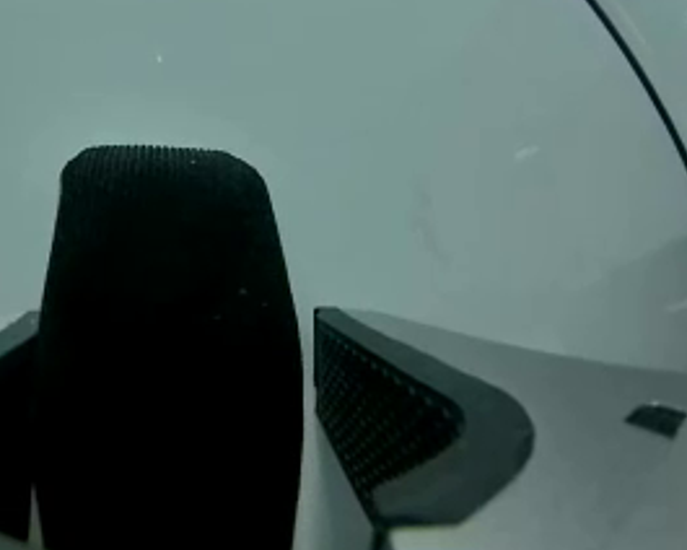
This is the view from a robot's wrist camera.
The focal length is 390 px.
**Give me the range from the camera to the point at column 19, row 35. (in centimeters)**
8 centimeters

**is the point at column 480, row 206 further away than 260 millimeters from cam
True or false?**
false

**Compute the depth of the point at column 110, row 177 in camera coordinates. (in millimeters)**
84 millimeters

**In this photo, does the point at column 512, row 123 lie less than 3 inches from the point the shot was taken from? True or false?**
false

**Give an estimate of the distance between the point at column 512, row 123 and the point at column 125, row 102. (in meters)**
0.18 meters

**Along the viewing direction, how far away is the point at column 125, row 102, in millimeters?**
100 millimeters

